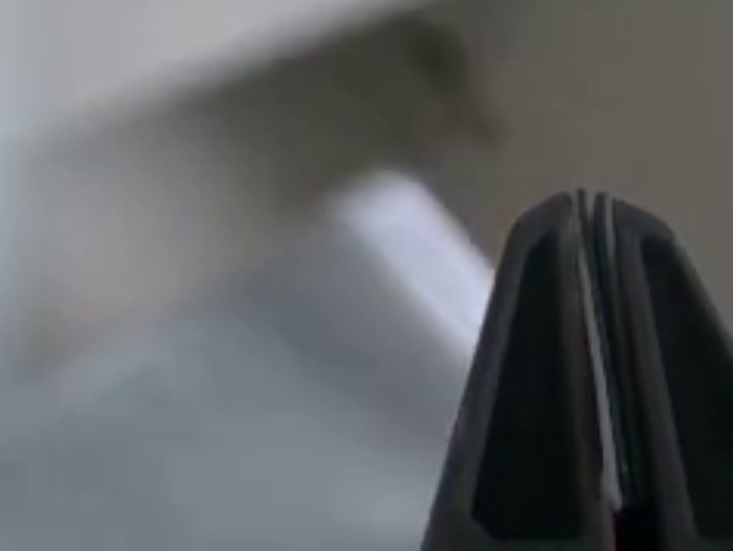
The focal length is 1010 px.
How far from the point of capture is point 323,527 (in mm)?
840

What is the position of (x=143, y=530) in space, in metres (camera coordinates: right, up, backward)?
(-0.167, -0.196, -0.806)

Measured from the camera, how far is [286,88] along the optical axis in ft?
2.852

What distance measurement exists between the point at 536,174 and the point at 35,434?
434mm

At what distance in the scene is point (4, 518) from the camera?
2.572 ft

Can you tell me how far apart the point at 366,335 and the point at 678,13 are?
442mm

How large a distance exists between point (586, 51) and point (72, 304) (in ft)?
1.300

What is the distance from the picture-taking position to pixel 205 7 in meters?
0.522

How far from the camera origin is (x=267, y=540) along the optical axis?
32.50 inches

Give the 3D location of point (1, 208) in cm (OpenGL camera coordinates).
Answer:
(-16.0, 3.0, -47.7)

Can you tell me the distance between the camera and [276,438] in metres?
0.868

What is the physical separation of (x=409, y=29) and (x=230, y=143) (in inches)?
6.76

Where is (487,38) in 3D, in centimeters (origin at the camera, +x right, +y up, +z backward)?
(8.8, 17.0, -72.1)

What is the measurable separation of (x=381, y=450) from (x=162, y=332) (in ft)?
0.693

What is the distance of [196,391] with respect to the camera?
0.868m

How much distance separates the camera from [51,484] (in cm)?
80.4

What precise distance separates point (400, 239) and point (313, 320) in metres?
0.128

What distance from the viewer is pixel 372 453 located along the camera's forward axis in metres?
0.883
